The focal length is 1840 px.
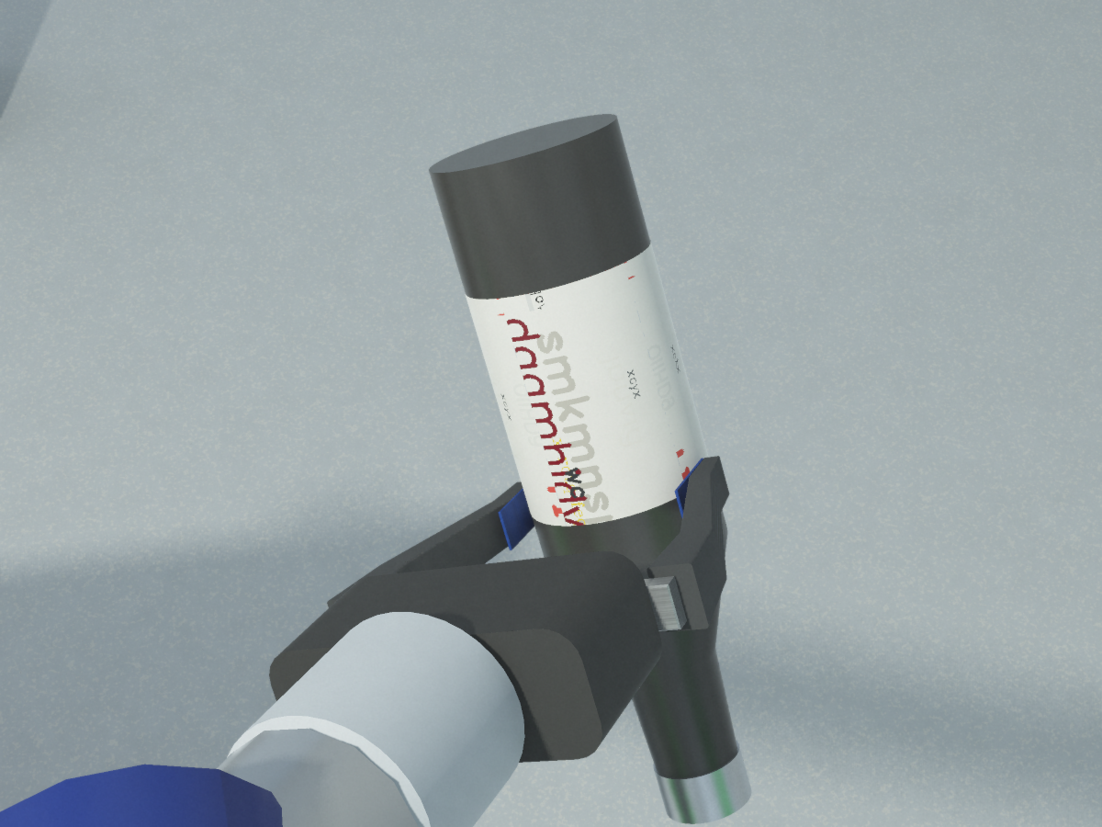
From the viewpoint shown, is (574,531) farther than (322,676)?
Yes

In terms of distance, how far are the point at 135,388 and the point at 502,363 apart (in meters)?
1.722

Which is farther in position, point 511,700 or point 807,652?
point 807,652

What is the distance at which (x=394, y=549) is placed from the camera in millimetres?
2054

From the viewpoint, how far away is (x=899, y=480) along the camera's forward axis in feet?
7.039

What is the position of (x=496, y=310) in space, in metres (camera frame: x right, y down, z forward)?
(-0.016, -0.031, 0.556)

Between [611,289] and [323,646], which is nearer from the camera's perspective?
[323,646]

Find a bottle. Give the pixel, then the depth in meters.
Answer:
[594, 399], 0.555 meters

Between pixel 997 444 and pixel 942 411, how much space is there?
0.258 ft

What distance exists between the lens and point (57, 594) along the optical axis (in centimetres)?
199.7

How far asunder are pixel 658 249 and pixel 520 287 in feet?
6.176

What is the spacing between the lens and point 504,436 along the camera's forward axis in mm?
2178

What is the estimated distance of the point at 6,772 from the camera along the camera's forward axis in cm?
184.2

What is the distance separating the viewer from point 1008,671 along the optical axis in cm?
196.0

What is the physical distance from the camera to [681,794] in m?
0.610

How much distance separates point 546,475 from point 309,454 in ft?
5.264

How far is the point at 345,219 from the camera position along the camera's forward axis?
8.011 feet

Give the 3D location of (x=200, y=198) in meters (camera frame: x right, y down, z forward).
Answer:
(-0.469, -0.288, 2.464)
